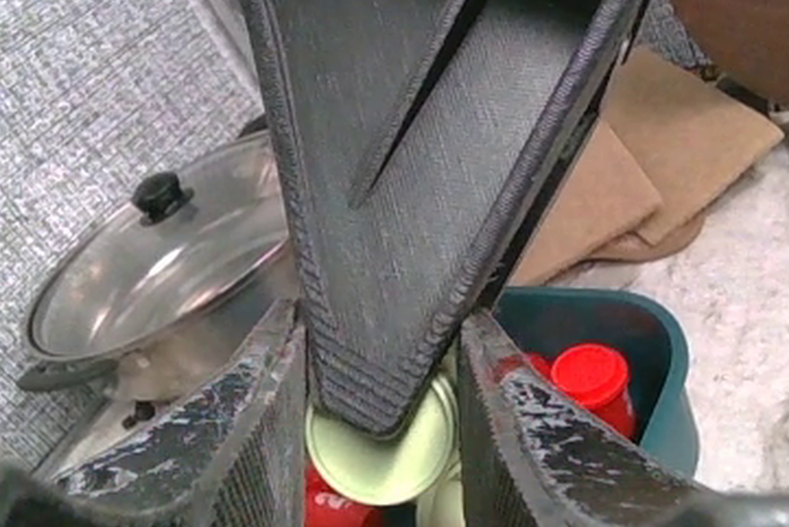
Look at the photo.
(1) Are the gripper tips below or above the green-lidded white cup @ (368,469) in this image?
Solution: above
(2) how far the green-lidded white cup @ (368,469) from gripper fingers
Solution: 2.7 cm
